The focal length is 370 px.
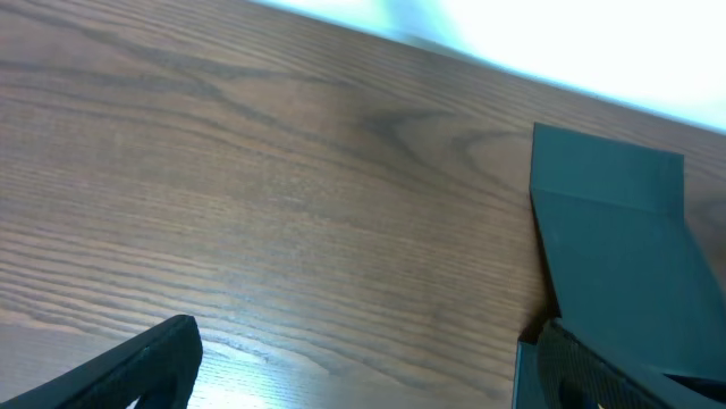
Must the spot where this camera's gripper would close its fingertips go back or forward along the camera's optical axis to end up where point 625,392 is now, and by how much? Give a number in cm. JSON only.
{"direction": "back", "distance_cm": 3.1}

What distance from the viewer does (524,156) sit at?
16.28 inches

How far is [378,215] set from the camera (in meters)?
0.377

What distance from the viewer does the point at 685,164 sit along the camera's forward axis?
17.59 inches

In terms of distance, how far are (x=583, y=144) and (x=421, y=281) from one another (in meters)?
0.252

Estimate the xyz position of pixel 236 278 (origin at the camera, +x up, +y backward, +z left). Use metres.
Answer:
(-0.069, -0.347, 0.122)

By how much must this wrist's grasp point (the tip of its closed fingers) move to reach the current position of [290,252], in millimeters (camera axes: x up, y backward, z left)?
(-12, -263, 72)

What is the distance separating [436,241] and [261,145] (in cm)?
20.3

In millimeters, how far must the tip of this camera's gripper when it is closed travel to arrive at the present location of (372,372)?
288

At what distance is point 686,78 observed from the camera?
0.406 m

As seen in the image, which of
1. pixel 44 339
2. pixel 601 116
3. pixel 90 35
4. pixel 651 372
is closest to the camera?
pixel 651 372

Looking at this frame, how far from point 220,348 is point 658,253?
45.3cm

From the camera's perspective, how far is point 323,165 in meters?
0.376

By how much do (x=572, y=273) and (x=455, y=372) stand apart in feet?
0.486

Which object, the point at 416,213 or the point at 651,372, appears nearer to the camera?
the point at 651,372

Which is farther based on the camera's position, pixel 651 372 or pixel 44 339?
pixel 44 339

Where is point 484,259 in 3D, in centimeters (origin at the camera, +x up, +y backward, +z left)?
(-5.7, -38.8, -12.5)

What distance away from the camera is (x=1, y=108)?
0.337 m

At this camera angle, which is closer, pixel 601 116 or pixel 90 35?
pixel 90 35

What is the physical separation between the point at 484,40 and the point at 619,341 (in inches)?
12.84

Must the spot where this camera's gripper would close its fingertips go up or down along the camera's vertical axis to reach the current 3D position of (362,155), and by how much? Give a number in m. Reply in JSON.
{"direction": "up", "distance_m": 0.086}

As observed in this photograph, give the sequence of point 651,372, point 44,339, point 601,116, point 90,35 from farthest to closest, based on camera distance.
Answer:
point 601,116 > point 90,35 > point 44,339 > point 651,372

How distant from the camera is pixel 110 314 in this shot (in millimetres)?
326

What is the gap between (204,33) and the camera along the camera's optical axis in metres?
0.377

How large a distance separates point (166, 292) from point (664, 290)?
0.477m

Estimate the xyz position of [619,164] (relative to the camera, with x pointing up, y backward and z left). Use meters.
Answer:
(0.048, -0.429, -0.299)

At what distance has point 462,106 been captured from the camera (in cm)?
41.1
